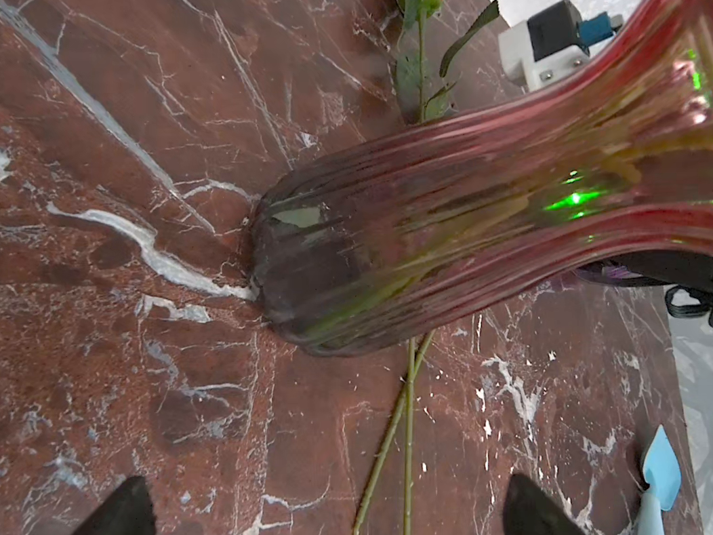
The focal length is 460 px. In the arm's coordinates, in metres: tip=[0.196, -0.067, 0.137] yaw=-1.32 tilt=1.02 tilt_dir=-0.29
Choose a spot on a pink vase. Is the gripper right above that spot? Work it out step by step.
Pink vase: pixel (661, 154)
Spot straight below the gripper: (113, 465)
Offset right in the picture ~ 0.063 m
Offset up in the picture ~ 0.075 m
Picture right, in the arm's axes = (cos(yaw), sin(yaw)) = (cos(-1.32), sin(-1.32)) = (0.248, -0.969)
Picture up, in the arm's axes = (-sin(yaw), cos(yaw)) = (0.969, 0.248)
Move = offset right * picture right + offset up * picture up = 0.063 * (0.248, -0.969) + 0.075 * (0.969, 0.248) = (0.088, -0.042) m
Goal = tip + move = (0.196, -0.067) + (0.088, -0.042) = (0.284, -0.109) m
Length of the move = sqrt(0.088**2 + (-0.042)**2) = 0.098 m
Lined up (within 0.02 m)? 0.098 >= 0.02, so no
